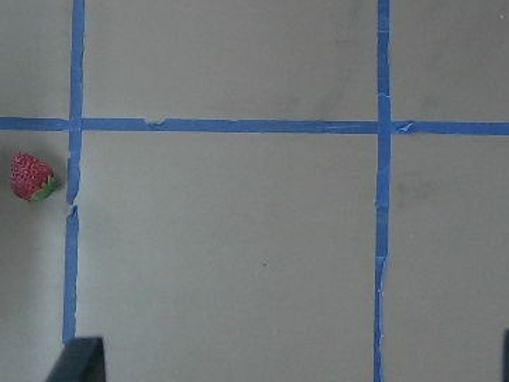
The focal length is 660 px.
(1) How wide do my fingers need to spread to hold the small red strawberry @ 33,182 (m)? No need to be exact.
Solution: Roughly 0.04 m.
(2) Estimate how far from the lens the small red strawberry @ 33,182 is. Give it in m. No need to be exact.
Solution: Roughly 0.49 m.
